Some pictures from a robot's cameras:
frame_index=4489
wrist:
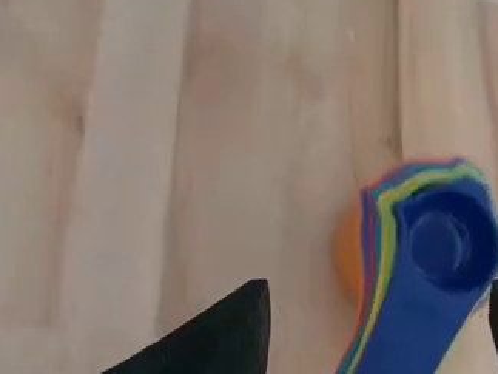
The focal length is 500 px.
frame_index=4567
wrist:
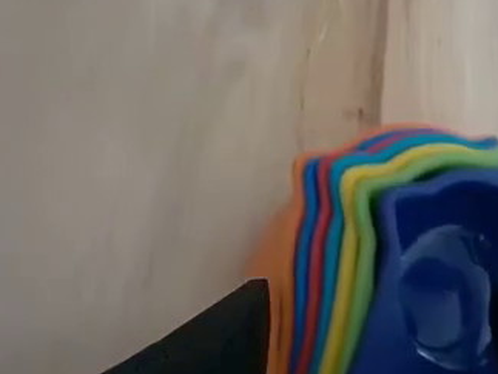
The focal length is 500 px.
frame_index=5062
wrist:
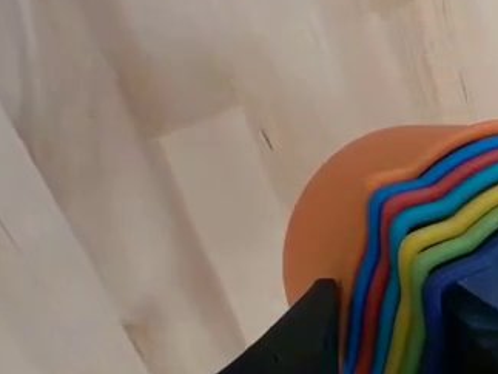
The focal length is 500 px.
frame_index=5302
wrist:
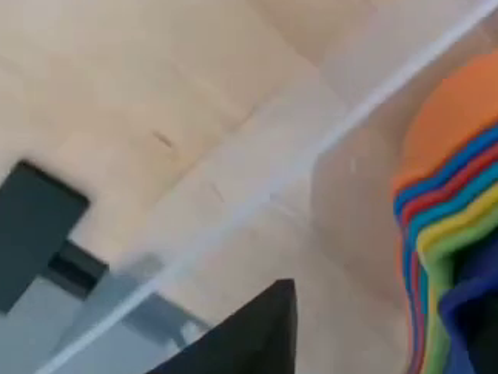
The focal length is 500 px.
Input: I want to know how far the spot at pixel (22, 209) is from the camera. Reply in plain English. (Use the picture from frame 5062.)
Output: Roughly 23.9 centimetres from the viewpoint.
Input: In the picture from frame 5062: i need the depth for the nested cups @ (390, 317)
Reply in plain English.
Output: 8.7 centimetres.
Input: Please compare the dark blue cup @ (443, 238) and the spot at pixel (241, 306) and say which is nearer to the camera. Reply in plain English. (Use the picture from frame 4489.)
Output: That would be the spot at pixel (241, 306).
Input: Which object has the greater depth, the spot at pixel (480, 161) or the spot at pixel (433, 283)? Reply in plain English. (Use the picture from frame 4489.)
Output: The spot at pixel (480, 161) is the more distant one.
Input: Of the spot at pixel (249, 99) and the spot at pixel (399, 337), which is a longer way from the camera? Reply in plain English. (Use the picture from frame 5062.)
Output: The spot at pixel (249, 99), I'd say.
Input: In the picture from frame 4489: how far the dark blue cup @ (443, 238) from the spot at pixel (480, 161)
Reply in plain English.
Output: Best guess: 11.6 centimetres.
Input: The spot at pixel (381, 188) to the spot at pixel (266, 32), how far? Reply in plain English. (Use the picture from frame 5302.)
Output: Somewhere around 6.4 centimetres.
